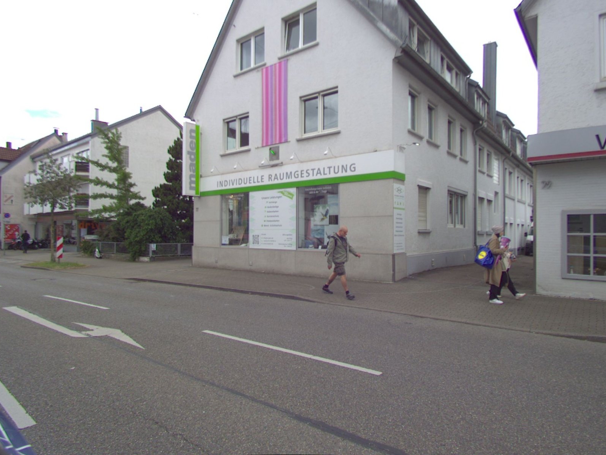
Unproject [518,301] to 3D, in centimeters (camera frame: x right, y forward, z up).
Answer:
(463, 827, -155)

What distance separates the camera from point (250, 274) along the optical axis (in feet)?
45.1

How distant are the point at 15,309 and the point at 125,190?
21331 mm

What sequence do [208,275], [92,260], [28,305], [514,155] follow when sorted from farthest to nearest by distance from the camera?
[514,155], [92,260], [208,275], [28,305]

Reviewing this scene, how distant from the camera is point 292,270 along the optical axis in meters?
13.4

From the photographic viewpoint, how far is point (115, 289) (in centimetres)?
1085

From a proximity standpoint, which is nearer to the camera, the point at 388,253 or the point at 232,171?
the point at 388,253

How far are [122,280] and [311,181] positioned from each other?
774 cm

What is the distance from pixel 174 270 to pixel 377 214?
30.5 feet

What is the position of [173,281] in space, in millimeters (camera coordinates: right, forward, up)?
(-4274, 12328, -1739)

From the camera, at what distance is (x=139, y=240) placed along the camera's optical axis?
19.7m

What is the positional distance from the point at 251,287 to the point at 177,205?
41.0 feet

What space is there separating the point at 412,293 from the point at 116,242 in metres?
22.0

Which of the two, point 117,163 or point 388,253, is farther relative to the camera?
point 117,163

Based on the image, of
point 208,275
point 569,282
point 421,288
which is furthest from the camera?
point 208,275

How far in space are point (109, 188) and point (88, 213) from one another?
593cm

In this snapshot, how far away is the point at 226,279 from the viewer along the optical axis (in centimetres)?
1285

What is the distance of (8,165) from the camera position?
39.6 metres

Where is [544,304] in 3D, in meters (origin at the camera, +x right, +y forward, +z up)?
(4.99, 7.97, -1.54)

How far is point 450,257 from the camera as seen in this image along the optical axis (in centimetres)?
1500

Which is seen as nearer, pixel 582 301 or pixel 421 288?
pixel 582 301

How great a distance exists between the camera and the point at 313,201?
15.7 metres

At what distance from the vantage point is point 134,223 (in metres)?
20.6
